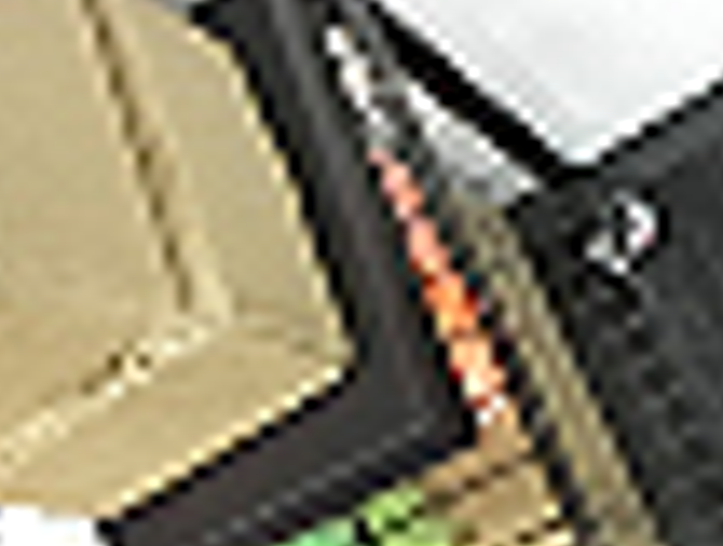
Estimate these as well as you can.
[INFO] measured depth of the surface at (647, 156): 41 inches
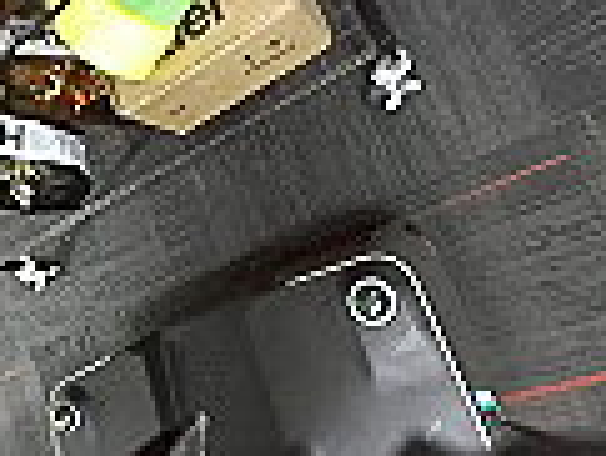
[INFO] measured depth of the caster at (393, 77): 27 inches
